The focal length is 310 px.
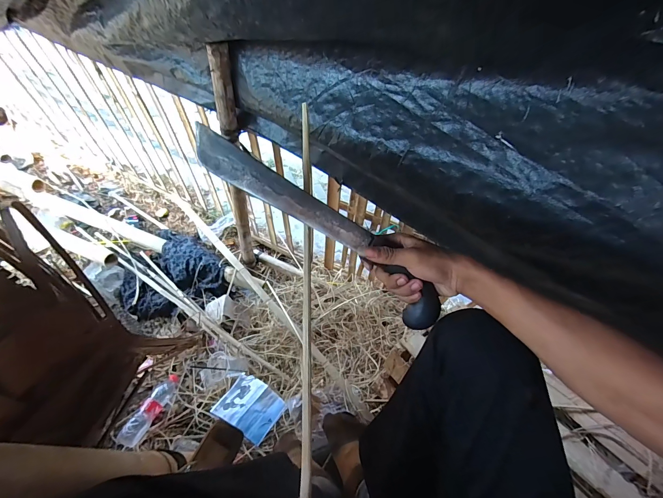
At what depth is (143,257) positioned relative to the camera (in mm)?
1338

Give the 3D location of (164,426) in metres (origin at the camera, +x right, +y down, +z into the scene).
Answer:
(-0.531, 0.564, 0.994)

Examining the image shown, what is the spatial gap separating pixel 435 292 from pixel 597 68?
1.178ft

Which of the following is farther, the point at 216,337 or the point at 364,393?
the point at 216,337

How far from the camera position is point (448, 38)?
43.7cm

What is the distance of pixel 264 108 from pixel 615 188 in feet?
2.29

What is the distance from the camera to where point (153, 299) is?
1.23 meters

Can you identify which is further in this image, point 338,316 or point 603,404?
point 338,316

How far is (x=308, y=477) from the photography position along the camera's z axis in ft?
0.91

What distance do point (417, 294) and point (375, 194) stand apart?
0.45 metres

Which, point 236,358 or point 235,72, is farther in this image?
point 236,358

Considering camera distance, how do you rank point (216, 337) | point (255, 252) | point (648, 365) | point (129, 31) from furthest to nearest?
point (255, 252) → point (216, 337) → point (129, 31) → point (648, 365)

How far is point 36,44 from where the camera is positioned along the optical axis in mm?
1196

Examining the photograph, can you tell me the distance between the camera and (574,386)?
0.971ft

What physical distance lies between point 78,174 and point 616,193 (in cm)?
213.3

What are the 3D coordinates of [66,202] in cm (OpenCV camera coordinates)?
(-122.7, -21.5, 144.4)

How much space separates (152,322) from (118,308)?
0.14m

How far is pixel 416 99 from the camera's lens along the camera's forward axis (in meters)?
0.57

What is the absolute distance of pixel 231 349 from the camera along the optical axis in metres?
1.15

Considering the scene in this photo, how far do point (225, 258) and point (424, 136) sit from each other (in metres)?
1.01

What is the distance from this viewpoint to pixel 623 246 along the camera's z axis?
44.4 centimetres

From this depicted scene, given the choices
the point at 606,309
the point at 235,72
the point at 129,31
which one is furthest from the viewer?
the point at 235,72

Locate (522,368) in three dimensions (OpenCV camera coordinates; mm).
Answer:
(199, 124, 325)
